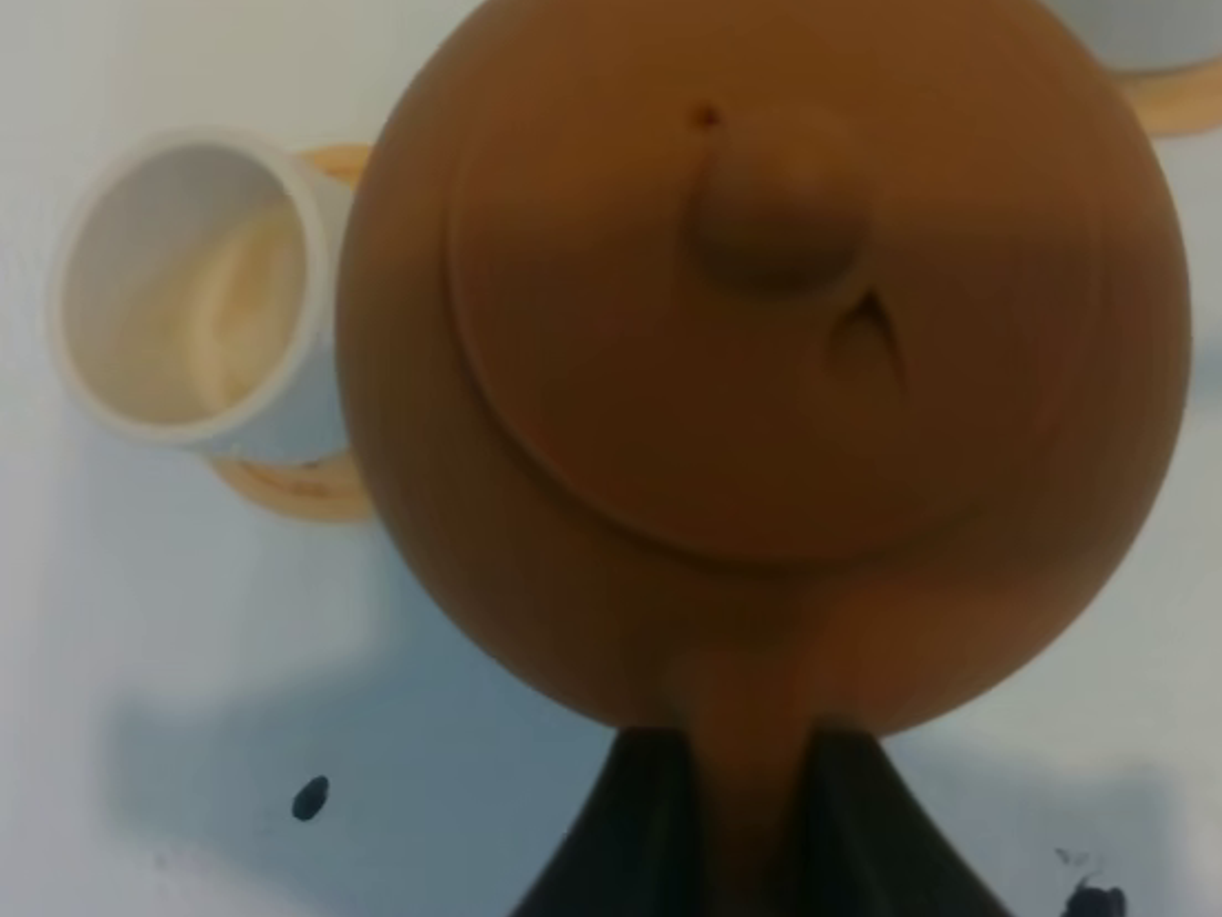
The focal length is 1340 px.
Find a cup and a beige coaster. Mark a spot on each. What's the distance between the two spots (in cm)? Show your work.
Cup: at (200, 253), depth ≈ 25.4 cm
Beige coaster: at (322, 488), depth ≈ 25.8 cm
Offset in the image plane ≈ 4.9 cm
Depth offset = 25.8 - 25.4 = 0.4 cm
Total distance = sqrt(offset in the image plane^2 + depth offset^2) = sqrt(4.9^2 + 0.4^2) = 4.9 cm
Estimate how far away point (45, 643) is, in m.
0.280
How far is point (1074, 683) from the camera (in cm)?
21.5
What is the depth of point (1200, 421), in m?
0.214
